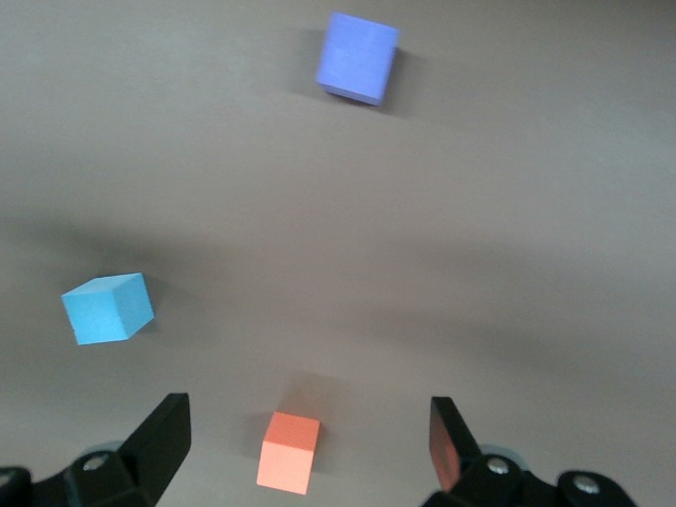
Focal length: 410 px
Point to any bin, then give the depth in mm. no bin visible
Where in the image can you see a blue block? (106,305)
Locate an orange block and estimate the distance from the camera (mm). (288,451), 473 millimeters
